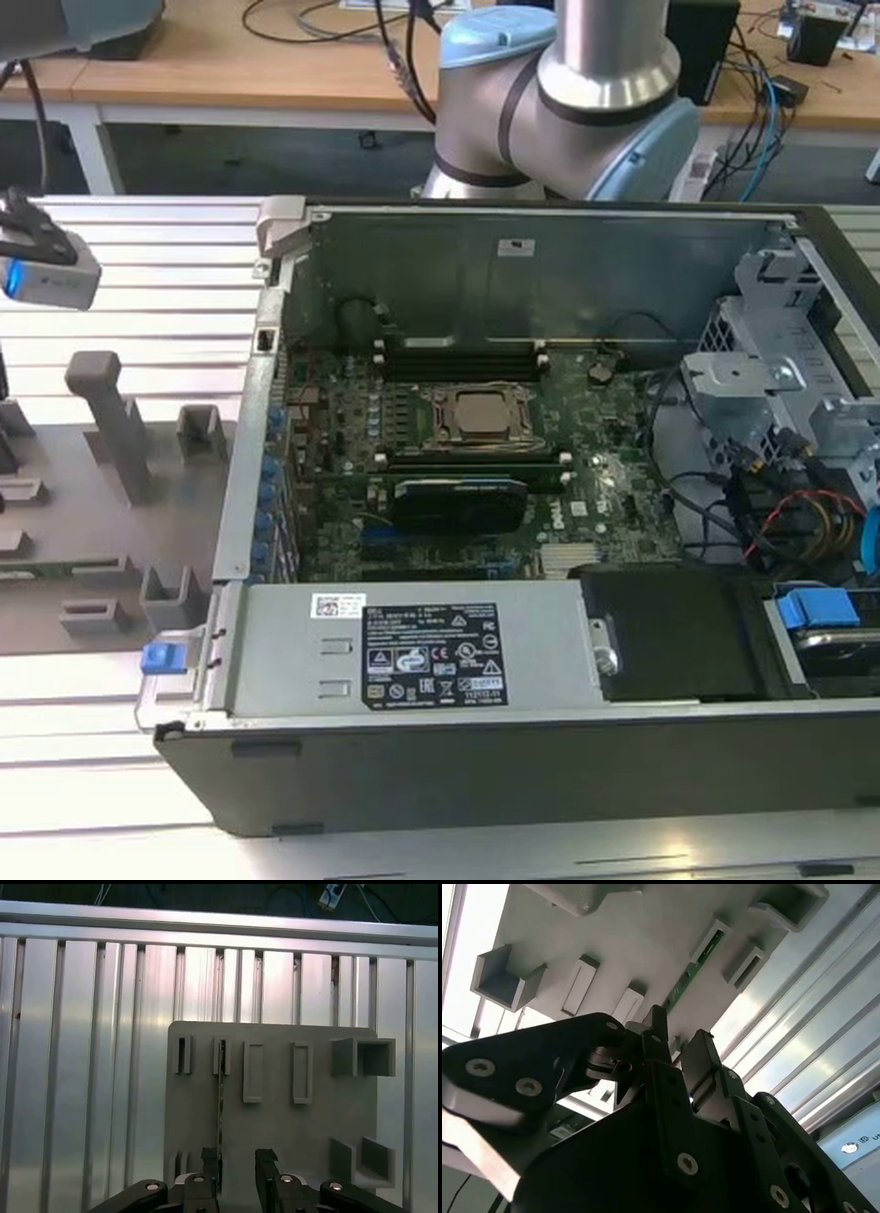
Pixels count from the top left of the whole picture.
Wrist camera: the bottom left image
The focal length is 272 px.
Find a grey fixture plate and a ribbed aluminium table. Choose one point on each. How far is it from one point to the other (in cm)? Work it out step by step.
Grey fixture plate: pixel (309, 1144), depth ≈ 25.9 cm
Ribbed aluminium table: pixel (81, 1056), depth ≈ 26.5 cm
Offset across the image ≈ 23.7 cm
Depth offset = 26.5 - 25.9 = 0.6 cm
Straight-line distance = √(offset across the image² + depth offset²) = √(23.7² + 0.6²) = 23.7 cm
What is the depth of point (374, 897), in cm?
114.6
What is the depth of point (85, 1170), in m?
0.259
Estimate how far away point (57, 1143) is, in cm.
25.9
